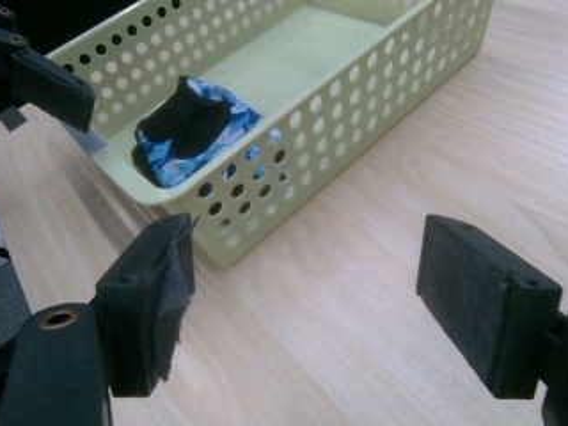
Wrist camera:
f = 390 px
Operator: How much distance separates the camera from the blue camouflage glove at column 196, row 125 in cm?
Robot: roughly 28.4 cm
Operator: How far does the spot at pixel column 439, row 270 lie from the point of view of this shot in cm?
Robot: roughly 9.3 cm
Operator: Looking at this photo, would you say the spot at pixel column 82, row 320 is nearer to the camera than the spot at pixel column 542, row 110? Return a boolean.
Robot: true
